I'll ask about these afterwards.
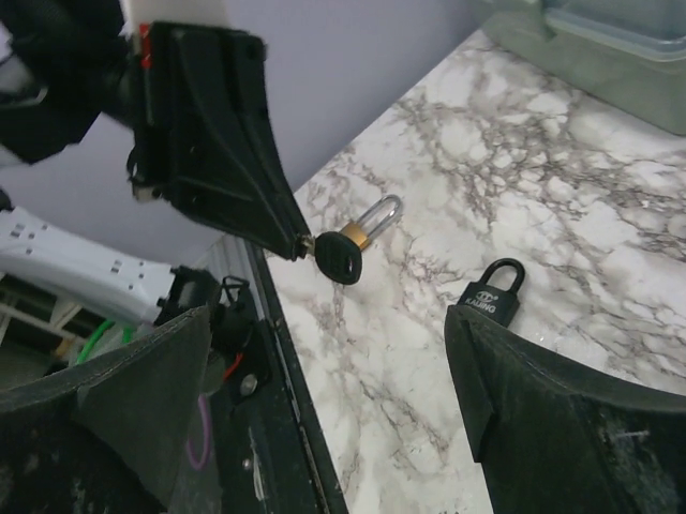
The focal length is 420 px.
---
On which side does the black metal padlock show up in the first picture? right
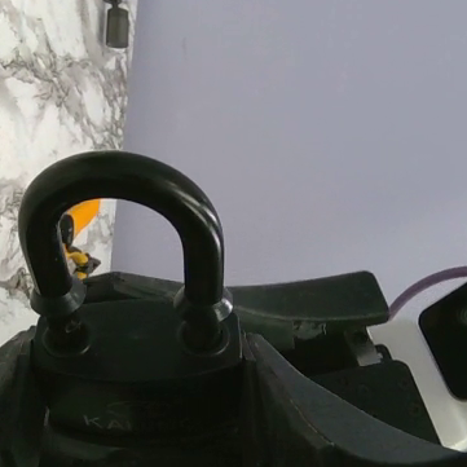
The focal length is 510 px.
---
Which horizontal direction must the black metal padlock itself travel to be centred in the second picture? right
